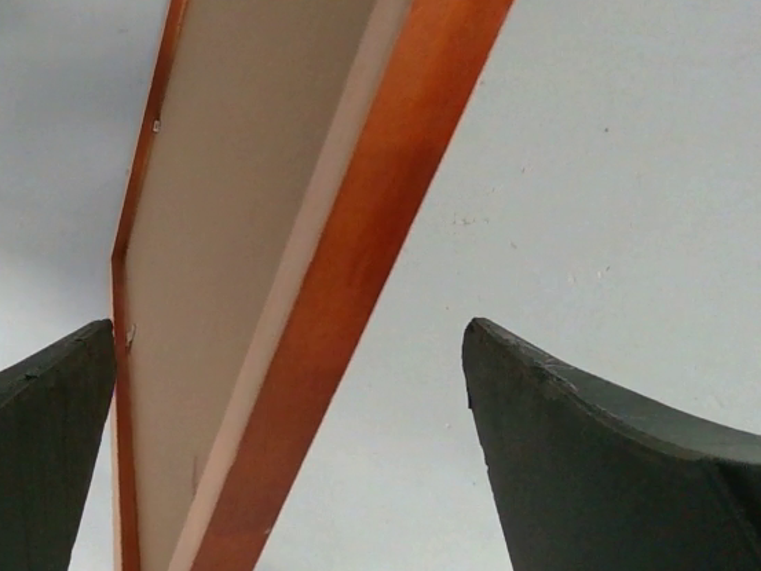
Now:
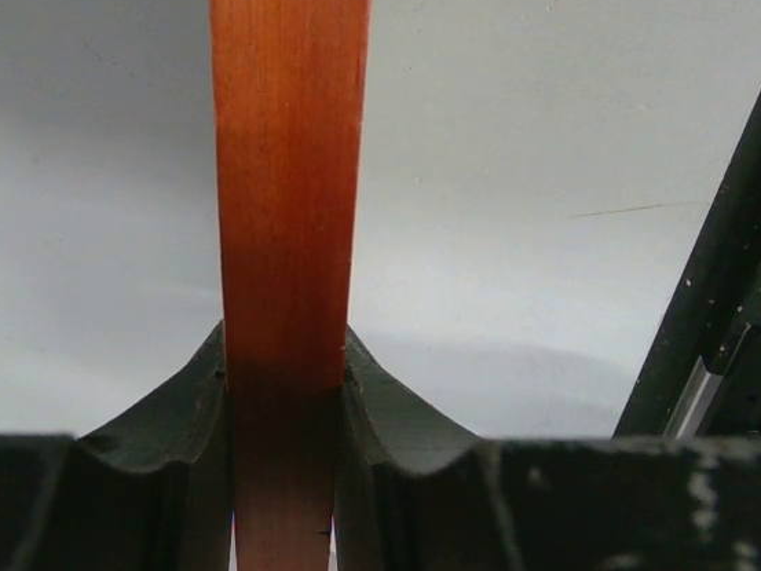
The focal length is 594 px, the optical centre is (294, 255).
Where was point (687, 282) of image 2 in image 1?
out of view
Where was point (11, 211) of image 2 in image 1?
hidden
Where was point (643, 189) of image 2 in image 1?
hidden
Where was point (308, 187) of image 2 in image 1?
moved
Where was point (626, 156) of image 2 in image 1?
hidden
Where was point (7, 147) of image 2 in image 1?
[70, 301]
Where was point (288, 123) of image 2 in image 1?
moved
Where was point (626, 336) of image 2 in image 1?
out of view
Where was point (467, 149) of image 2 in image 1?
hidden
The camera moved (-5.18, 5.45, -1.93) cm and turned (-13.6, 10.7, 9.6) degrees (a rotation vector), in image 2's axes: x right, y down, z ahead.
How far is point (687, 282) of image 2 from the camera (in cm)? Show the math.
Same point in image 1: out of view, so can't triangulate
Depth ≈ 37.9 cm
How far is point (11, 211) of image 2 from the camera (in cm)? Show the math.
Same point in image 1: hidden, so can't triangulate
Depth ≈ 54.1 cm
